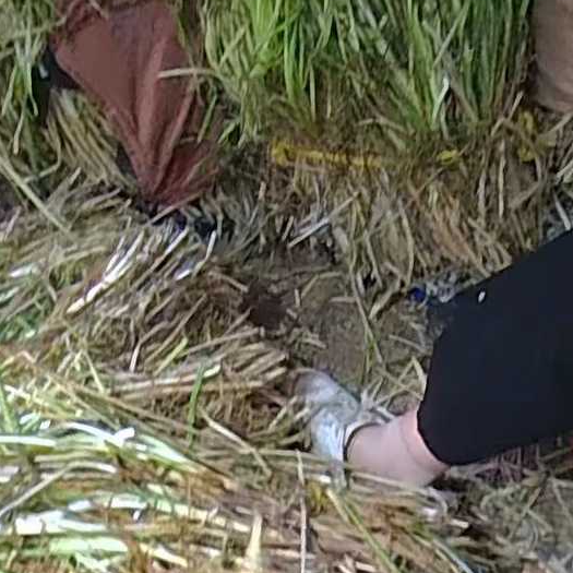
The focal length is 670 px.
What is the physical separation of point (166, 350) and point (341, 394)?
224mm

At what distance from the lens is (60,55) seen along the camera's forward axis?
837 mm

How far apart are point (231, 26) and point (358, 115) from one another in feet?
0.599

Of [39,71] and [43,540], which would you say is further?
[39,71]

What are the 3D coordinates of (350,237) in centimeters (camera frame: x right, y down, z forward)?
(8.7, -6.6, 92.5)

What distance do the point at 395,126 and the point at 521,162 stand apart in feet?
0.652

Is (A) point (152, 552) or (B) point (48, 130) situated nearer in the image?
(A) point (152, 552)

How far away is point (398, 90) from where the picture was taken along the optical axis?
31.55 inches

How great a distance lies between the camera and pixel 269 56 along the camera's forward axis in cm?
76.4

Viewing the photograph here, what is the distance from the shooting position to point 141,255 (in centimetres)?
76.6

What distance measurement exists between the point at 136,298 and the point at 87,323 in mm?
61

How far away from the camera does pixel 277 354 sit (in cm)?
74.6

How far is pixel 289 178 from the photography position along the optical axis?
0.946 metres

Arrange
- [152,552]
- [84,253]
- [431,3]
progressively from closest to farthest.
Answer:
[152,552], [431,3], [84,253]

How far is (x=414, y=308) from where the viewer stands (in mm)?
958

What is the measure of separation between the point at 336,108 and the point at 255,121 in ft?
0.333

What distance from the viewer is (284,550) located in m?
0.587

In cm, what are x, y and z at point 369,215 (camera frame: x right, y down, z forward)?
(11.0, -9.3, 90.5)

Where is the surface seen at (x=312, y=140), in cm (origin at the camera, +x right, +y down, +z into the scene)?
(3.3, -18.6, 87.5)

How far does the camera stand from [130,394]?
2.274 feet

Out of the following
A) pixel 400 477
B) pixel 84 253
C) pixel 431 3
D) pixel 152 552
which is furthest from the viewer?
pixel 84 253

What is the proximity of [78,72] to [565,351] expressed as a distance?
2.182 ft

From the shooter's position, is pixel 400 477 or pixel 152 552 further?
pixel 400 477
